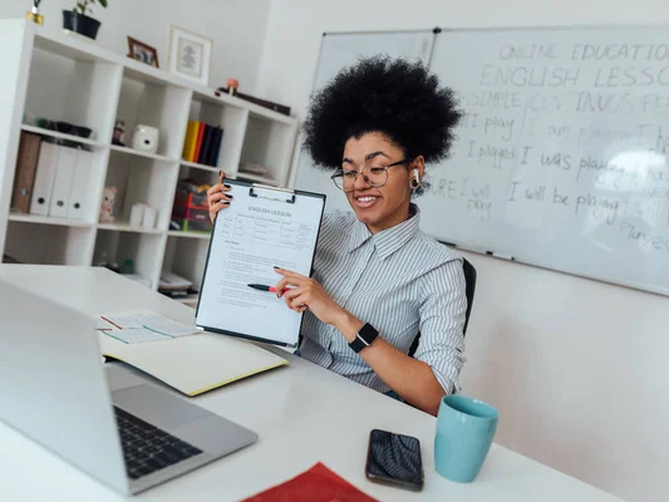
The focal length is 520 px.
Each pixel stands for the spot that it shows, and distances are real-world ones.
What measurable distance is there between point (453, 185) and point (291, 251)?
1503 millimetres

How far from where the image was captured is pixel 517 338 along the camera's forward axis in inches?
87.0

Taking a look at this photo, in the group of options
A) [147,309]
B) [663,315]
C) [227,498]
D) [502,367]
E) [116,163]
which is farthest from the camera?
[116,163]

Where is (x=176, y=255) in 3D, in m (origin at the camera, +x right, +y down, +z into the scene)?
(-0.96, 0.03, 3.16)

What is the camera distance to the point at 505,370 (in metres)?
2.25

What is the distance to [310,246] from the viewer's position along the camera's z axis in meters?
1.09

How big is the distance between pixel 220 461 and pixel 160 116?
7.62ft

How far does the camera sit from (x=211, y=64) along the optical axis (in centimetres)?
301

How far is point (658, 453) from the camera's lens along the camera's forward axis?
187cm

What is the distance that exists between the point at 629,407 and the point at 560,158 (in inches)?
39.7

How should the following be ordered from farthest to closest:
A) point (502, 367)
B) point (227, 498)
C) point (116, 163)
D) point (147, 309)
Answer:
point (116, 163)
point (502, 367)
point (147, 309)
point (227, 498)

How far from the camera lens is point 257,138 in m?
3.28

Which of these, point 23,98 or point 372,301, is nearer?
point 372,301

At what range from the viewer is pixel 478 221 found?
2335mm

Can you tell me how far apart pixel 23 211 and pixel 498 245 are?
6.66 ft

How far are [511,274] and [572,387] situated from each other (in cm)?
52

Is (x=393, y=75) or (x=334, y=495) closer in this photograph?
(x=334, y=495)

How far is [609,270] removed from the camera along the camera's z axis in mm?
2001

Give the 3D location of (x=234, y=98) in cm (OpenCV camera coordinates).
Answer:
(-53, -81, 275)

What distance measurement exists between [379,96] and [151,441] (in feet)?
3.23

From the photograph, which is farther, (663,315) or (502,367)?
(502,367)

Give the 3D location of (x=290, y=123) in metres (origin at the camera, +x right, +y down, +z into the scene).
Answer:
(-0.26, -0.76, 3.09)

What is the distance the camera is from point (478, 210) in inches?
91.8
